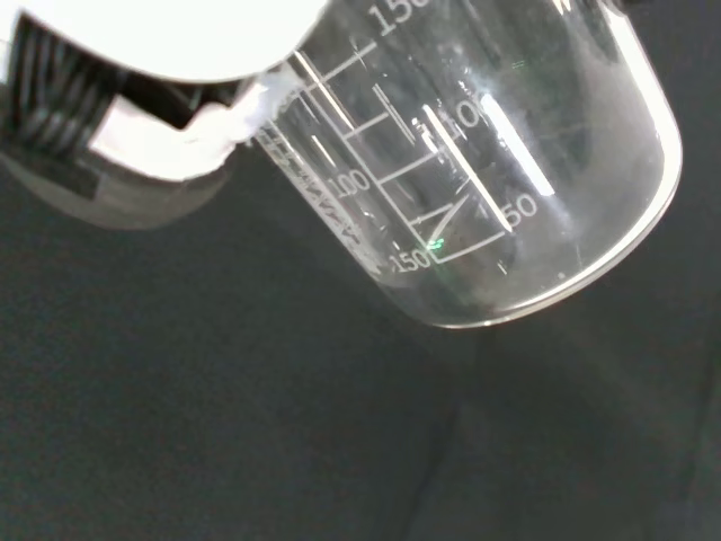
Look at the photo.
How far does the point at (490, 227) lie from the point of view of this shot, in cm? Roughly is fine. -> 16 cm
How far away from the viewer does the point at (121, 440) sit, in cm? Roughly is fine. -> 24 cm
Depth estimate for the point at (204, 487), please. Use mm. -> 257 mm
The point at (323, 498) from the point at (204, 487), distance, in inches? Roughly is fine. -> 2 in
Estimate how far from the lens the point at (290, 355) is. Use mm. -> 278 mm
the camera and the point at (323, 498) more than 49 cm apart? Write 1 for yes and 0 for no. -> 0
